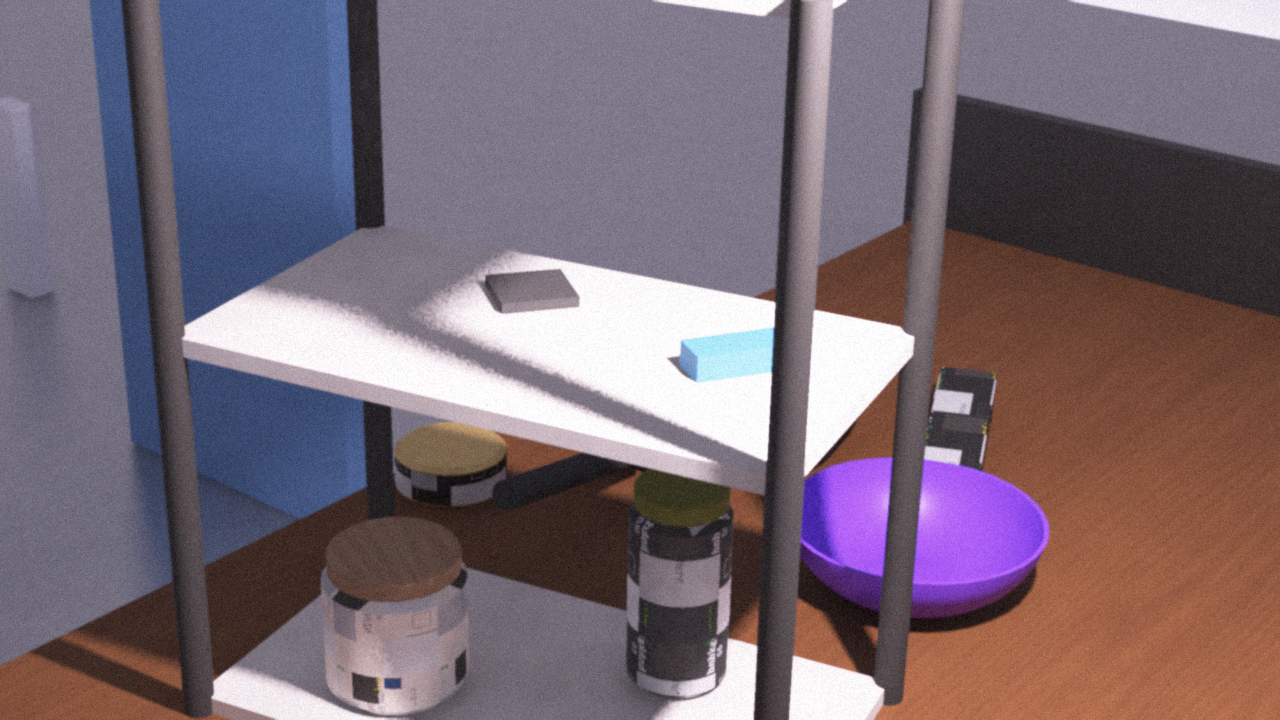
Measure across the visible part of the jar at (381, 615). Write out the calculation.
True span ≈ 8.7 cm
Opposite edges: (323, 617), (467, 614)
Span in the image = √((467 - 323)² + (617 - 614)²) = 144 px
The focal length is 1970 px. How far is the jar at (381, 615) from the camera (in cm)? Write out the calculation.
Depth = focal length × true span / span in the image = 1970 × 8.7 / 144 = 119.0 cm
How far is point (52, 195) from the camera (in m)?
4.240
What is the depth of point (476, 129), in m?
4.730
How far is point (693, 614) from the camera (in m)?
1.197
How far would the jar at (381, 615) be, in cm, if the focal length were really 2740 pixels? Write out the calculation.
Depth = focal length × true span / span in the image = 2740 × 8.7 / 144 = 165.5 cm
